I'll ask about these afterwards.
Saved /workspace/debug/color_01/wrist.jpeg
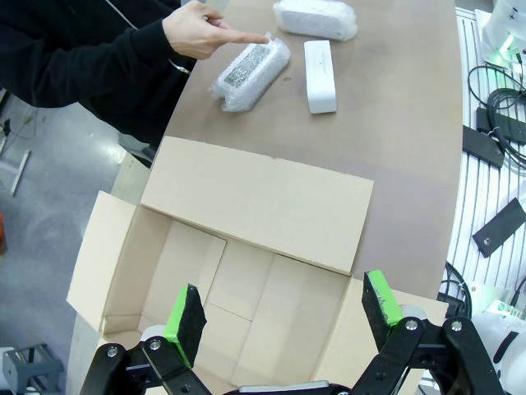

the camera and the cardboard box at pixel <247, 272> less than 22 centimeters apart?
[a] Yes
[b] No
b
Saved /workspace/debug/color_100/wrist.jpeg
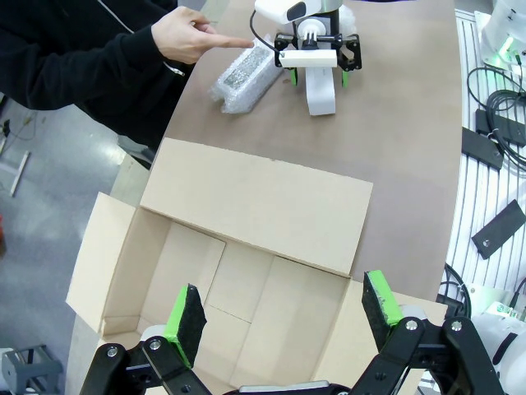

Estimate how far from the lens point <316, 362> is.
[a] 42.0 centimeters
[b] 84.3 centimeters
a
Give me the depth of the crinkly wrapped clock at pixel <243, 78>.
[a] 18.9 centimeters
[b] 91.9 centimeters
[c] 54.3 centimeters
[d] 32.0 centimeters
c
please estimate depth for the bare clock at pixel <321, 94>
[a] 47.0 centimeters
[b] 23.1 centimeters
a
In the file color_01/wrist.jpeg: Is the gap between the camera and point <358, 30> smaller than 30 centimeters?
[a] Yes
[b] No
b
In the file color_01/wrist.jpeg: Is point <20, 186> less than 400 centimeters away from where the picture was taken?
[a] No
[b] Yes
b
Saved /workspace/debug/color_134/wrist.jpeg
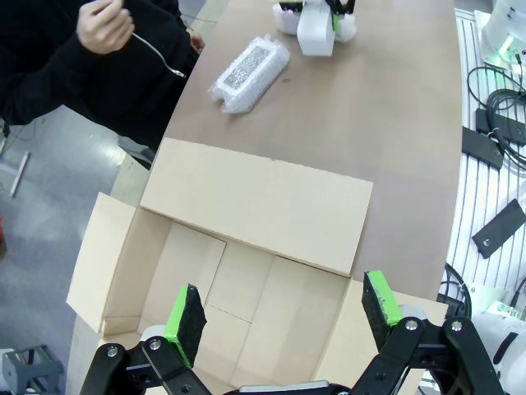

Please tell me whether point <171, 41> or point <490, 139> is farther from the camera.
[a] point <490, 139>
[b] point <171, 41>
b
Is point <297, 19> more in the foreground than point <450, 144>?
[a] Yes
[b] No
b
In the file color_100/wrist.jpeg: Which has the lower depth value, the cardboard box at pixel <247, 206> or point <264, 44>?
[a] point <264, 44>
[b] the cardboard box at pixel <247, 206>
b
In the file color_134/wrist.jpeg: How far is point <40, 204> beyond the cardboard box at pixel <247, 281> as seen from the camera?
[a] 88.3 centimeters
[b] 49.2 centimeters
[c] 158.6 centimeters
c
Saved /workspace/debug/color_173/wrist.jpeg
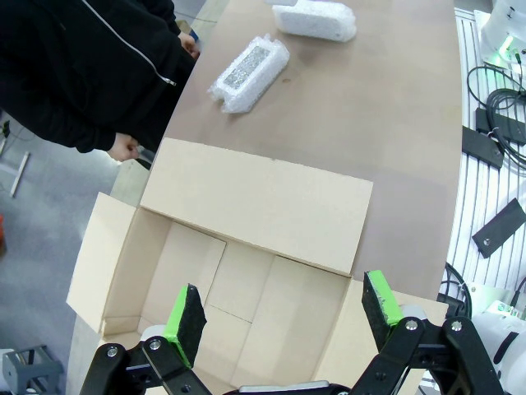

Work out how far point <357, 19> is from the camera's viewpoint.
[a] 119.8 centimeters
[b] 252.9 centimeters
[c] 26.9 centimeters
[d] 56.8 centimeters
d
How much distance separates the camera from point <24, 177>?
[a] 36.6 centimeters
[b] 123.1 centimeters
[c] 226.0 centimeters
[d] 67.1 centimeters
c
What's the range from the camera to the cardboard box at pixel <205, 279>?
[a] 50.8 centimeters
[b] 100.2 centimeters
a
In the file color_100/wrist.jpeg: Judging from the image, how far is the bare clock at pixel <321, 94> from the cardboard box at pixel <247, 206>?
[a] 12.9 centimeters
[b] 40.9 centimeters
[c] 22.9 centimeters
c
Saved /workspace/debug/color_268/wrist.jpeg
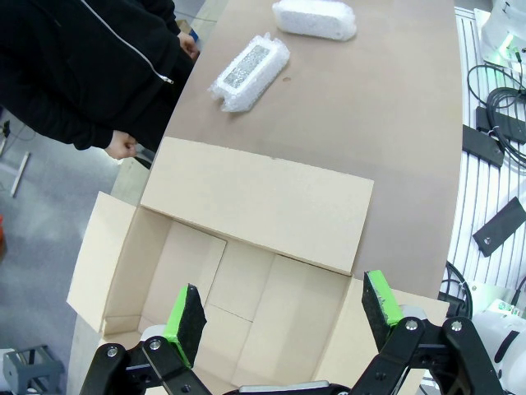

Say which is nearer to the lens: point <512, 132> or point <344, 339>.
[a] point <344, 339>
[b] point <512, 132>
a
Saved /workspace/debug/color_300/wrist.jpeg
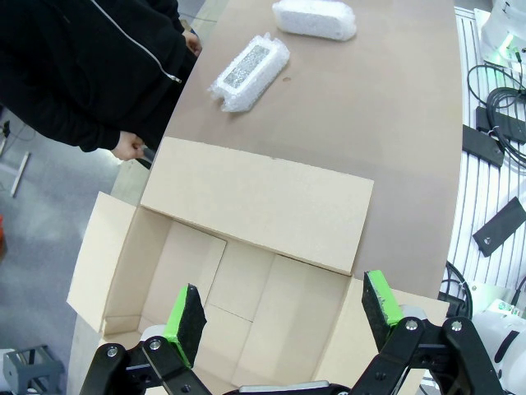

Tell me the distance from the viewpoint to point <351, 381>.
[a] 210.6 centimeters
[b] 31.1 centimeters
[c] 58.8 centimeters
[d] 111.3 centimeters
b
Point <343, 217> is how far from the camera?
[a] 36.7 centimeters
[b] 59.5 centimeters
a
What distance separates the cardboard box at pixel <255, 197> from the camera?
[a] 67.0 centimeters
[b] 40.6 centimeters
b
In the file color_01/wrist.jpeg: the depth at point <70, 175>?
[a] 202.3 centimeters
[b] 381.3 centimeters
a
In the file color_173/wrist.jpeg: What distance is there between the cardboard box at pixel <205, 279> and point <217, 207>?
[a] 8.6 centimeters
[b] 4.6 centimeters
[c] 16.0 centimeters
c
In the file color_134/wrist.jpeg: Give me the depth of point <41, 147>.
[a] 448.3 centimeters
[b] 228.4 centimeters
b
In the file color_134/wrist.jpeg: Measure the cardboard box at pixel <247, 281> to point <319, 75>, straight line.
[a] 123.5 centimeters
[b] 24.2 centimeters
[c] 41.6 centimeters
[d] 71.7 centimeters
c
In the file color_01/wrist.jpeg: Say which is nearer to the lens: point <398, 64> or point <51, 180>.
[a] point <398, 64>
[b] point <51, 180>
a
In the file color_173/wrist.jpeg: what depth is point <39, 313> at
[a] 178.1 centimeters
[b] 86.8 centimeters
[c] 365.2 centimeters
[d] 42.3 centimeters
a
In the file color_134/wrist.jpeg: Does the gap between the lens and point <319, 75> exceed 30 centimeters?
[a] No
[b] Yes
b
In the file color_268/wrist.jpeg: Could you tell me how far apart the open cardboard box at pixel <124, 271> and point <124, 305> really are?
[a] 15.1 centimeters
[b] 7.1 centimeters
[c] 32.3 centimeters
b
